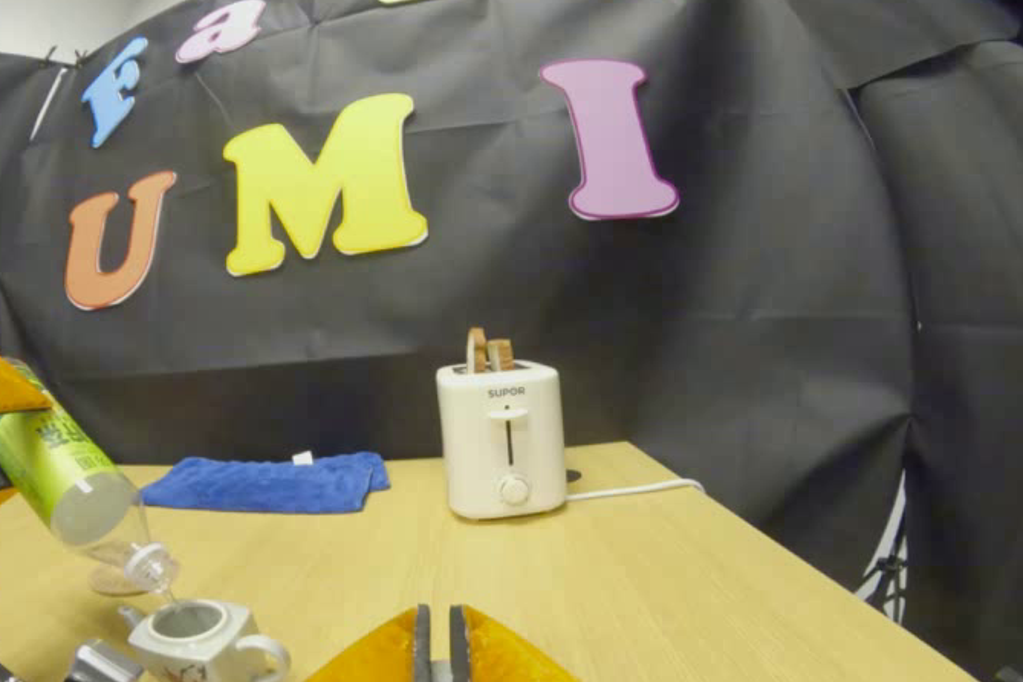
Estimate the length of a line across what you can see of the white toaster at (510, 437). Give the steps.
True span: about 12.0 cm
Opposite edges: (442, 444), (561, 432)
Span in pixels = sqrt((561 - 442)^2 + (444 - 432)^2) = 120 px
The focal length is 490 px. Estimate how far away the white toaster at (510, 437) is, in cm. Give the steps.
Distance = focal length * true span / span in pixels = 490 * 12.0 / 120 = 49.0 cm
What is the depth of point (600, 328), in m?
0.667
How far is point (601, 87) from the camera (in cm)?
56.8
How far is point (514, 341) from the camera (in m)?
0.691
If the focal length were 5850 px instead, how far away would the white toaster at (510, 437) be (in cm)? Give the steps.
Distance = focal length * true span / span in pixels = 5850 * 12.0 / 120 = 585.0 cm
